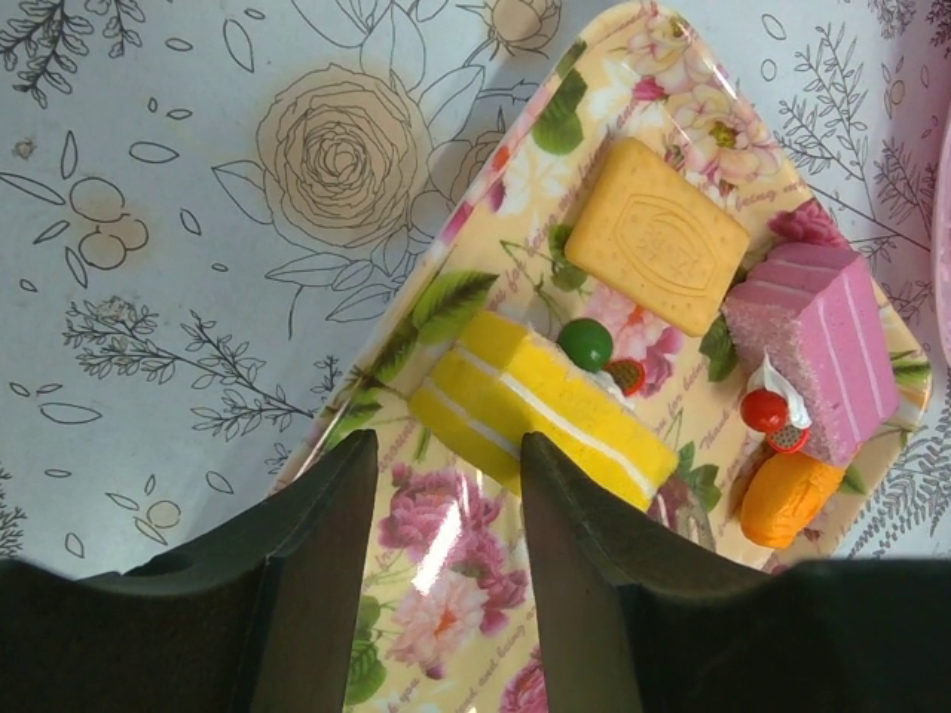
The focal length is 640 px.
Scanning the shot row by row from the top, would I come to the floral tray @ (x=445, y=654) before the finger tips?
no

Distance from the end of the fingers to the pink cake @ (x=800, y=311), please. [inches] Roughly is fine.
4 in

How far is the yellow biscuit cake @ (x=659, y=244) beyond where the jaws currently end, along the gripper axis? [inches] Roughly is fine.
2 in

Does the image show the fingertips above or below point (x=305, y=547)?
above

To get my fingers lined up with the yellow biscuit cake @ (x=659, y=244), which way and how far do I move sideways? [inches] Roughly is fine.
right: 2 in

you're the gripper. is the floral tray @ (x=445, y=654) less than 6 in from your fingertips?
yes

